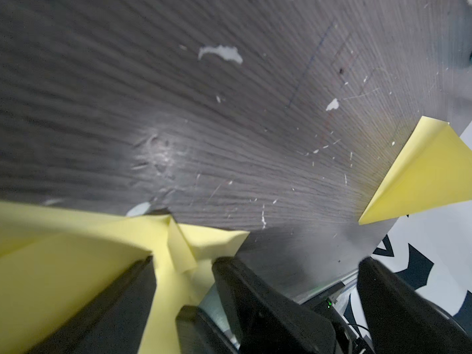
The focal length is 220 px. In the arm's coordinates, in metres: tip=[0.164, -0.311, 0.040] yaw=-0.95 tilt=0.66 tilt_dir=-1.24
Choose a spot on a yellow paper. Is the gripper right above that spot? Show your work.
Yellow paper: at (437, 174)
Spot straight below the gripper: (217, 229)
Error right in the picture ≈ 0.275 m
Error up in the picture ≈ -0.087 m (measured parallel to the ground, though from here the point appears above the landing spot)
Picture right, in the arm's axes = (cos(yaw), sin(yaw)) = (cos(-0.95), sin(-0.95)) = (0.582, -0.813)
Picture up, in the arm's axes = (-sin(yaw), cos(yaw)) = (0.813, 0.582)
Move = error right × picture right + error up × picture up = 0.275 × (0.582, -0.813) + (-0.087) × (0.813, 0.582) = (0.089, -0.274) m
Goal = tip + move = (0.164, -0.311) + (0.089, -0.274) = (0.253, -0.585) m
Length of the move = √(0.089² + (-0.274)²) = 0.288 m
Lined up (within 0.02 m)? 0.288 ≥ 0.02, so no
